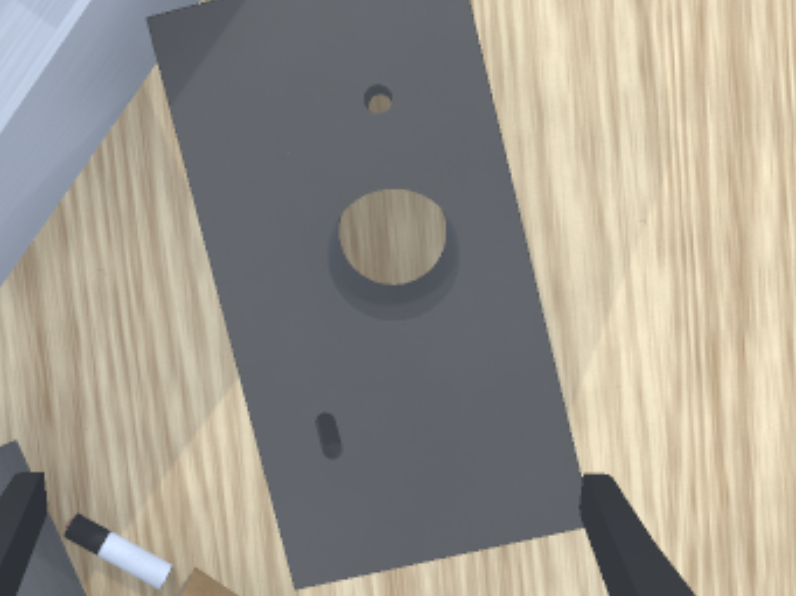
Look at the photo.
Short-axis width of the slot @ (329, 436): 6 millimeters
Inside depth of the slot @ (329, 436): 9 millimeters
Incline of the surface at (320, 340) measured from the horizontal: 0 degrees
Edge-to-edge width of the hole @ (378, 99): 9 millimeters
